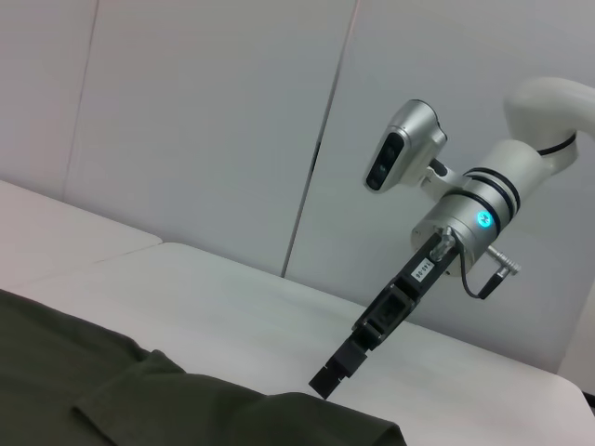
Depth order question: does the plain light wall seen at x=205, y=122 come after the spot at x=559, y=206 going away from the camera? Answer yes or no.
yes

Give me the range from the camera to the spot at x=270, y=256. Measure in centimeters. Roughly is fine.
about 83 centimeters

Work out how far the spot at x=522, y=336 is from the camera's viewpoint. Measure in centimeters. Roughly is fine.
about 75 centimeters

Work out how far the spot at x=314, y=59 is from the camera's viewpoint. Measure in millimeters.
about 782 millimeters

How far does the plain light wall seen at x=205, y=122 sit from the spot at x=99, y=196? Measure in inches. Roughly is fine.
about 8 inches

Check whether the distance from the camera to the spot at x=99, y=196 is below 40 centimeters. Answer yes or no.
no

